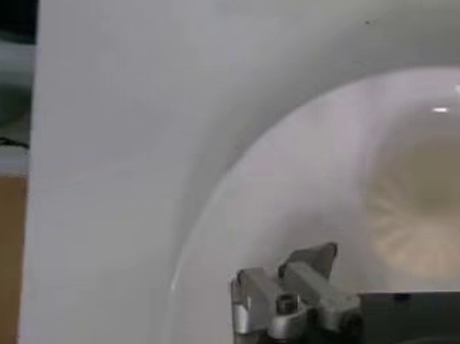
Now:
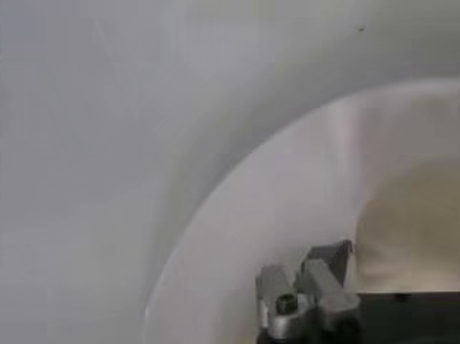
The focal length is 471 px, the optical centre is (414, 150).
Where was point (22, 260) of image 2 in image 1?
[61, 225]
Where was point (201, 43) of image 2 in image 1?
[223, 33]
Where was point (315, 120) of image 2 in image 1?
[325, 103]
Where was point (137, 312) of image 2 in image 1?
[162, 274]
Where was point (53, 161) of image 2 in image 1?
[89, 137]
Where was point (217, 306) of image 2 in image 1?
[234, 269]
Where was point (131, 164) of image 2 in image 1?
[159, 141]
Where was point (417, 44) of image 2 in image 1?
[420, 37]
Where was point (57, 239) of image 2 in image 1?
[92, 207]
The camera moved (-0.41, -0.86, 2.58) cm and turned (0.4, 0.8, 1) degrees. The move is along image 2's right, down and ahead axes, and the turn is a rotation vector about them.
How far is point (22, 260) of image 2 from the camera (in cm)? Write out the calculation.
Same point in image 1: (61, 225)
Lens distortion: too large to triangulate
Estimated depth ≈ 24.8 cm
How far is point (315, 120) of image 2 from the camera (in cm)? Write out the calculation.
Same point in image 1: (325, 103)
Lens distortion: small
With the camera's turn undone = (325, 103) rotated by (-0.4, -0.8, -1) degrees = (317, 108)
Shift in y = 108 - 120 = -12 px
Pixels from centre = 108 - 150 = -42 px
Depth = (focal length × move down - pixels from centre × move ahead) / shift = (471 × (-0.86) - (-42) × 2.58) / (-12) = (-405.06 - (-108.36)) / (-12) = -296.7 / (-12) = 24.7 cm
